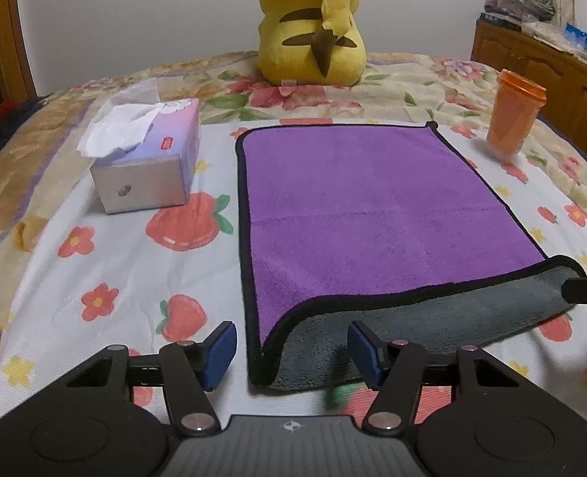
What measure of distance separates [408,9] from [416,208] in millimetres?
1652

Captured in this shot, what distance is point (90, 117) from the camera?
494 mm

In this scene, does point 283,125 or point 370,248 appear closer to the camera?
point 370,248

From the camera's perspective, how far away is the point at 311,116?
49.4 centimetres

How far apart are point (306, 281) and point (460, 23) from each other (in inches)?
77.64

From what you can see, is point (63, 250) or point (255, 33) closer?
point (63, 250)

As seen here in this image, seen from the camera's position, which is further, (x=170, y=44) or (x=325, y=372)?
(x=170, y=44)

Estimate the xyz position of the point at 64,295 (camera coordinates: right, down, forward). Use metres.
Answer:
(-0.183, 0.043, 0.201)

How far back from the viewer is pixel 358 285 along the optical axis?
0.724ft

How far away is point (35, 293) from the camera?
19.7 centimetres

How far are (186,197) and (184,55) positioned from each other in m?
1.431

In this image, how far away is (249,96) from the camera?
1.763 feet

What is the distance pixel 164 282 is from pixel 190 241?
0.147ft

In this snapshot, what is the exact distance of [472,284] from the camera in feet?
0.697

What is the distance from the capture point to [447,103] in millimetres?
604

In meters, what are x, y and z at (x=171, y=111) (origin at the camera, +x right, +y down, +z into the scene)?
(-0.132, -0.140, 0.308)

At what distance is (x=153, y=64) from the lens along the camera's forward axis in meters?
1.307

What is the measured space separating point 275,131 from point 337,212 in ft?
0.568

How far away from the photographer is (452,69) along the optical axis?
816mm

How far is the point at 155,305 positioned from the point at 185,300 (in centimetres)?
2.2

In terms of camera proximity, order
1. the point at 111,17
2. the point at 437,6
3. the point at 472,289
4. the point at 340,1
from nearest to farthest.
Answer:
the point at 472,289 → the point at 340,1 → the point at 111,17 → the point at 437,6

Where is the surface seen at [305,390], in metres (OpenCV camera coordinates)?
(0.007, 0.087, 0.167)

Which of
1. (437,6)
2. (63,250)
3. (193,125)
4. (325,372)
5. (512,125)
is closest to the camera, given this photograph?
(325,372)
